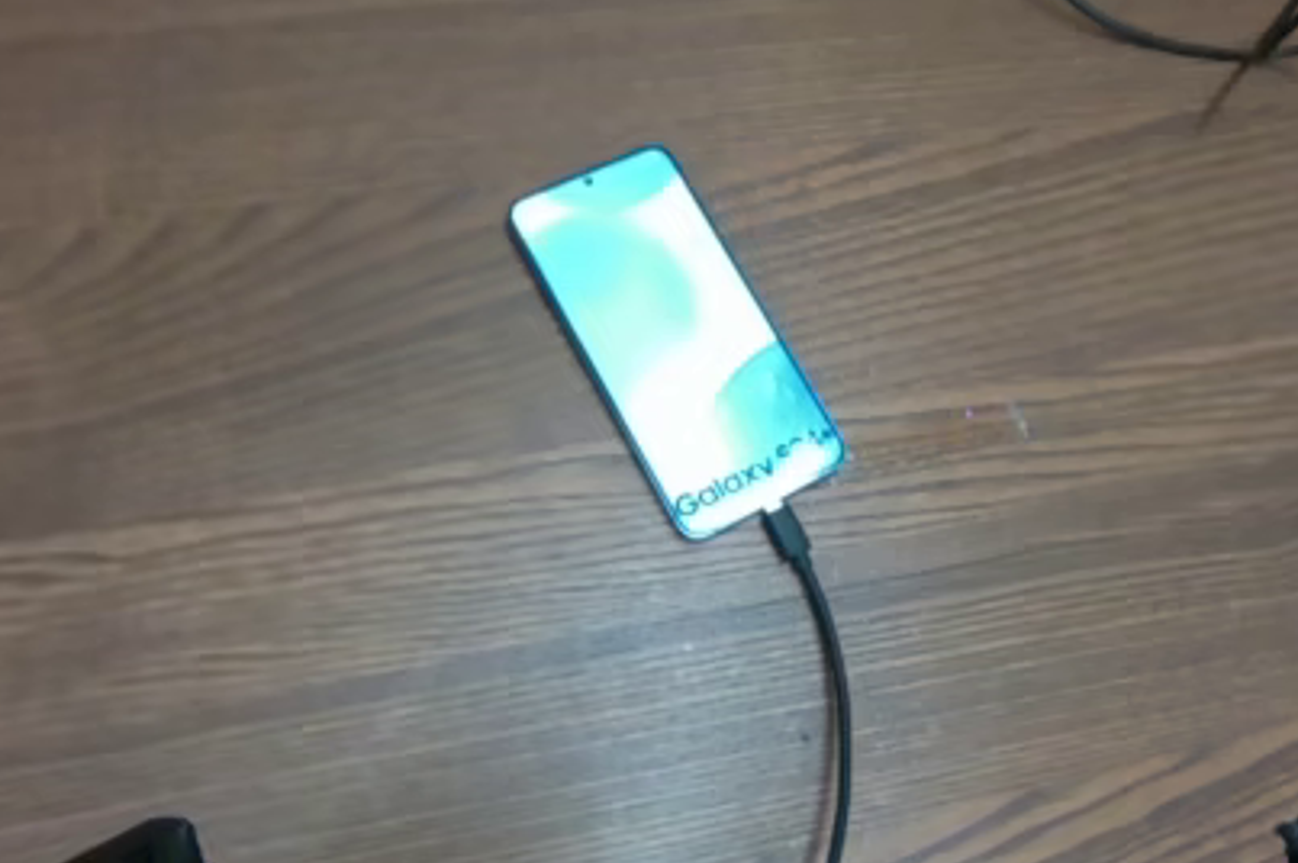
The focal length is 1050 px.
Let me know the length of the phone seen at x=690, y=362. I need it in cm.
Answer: About 15.8 cm
